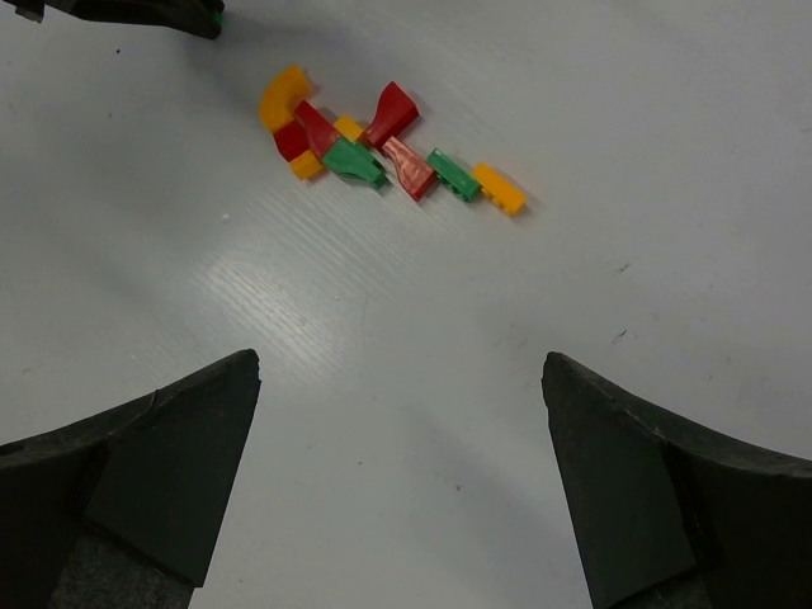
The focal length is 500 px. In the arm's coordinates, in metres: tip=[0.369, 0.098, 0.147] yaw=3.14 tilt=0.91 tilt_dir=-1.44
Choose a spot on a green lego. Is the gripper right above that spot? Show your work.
Green lego: pixel (452, 176)
Where the gripper would land: (449, 340)
Error right in the image: about 0.004 m
Error up in the image: about 0.088 m
Image right, in the arm's axes = (cos(yaw), sin(yaw)) = (cos(3.14), sin(3.14)) = (-1.000, 0.002)
Image up, in the arm's axes = (-sin(yaw), cos(yaw)) = (-0.002, -1.000)
Move = error right * image right + error up * image up = 0.004 * (-1.000, 0.002) + 0.088 * (-0.002, -1.000) = (-0.004, -0.088) m
New position = tip + move = (0.369, 0.098) + (-0.004, -0.088) = (0.365, 0.010) m
Distance to move = sqrt((-0.004)^2 + (-0.088)^2) = 0.088 m
Lined up (within 0.02 m)? 0.088 >= 0.02, so no
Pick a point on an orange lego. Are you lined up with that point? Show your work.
Orange lego: pixel (497, 189)
Where the gripper would land: (449, 340)
Error right in the image: about 0.028 m
Error up in the image: about 0.080 m
Image right, in the arm's axes = (cos(yaw), sin(yaw)) = (cos(3.14), sin(3.14)) = (-1.000, 0.002)
Image up, in the arm's axes = (-sin(yaw), cos(yaw)) = (-0.002, -1.000)
Move = error right * image right + error up * image up = 0.028 * (-1.000, 0.002) + 0.080 * (-0.002, -1.000) = (-0.028, -0.080) m
New position = tip + move = (0.369, 0.098) + (-0.028, -0.080) = (0.341, 0.018) m
Distance to move = sqrt((-0.028)^2 + (-0.080)^2) = 0.085 m
Lined up (within 0.02 m)? 0.085 >= 0.02, so no
